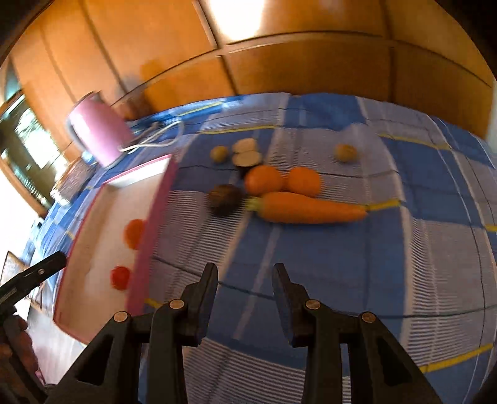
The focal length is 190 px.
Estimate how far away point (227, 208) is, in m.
0.208
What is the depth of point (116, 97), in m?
0.480
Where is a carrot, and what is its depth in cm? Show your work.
Pixel: (273, 206)
Opposite edges: (306, 223), (307, 197)
Apparent size = sqrt((307 - 306)**2 + (223 - 197)**2) = 26 px
True size ~ 2.5 cm
Depth = focal length * true size / apparent size = 190 * 2.5 / 26 = 18.3 cm
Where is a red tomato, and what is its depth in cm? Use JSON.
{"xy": [120, 275], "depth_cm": 17.1}
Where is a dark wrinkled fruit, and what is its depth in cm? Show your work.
Pixel: (225, 198)
Opposite edges: (210, 209), (238, 188)
Apparent size = sqrt((238 - 210)**2 + (209 - 188)**2) = 35 px
True size ~ 3.9 cm
Depth = focal length * true size / apparent size = 190 * 3.9 / 35 = 21.2 cm
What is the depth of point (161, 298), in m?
0.169
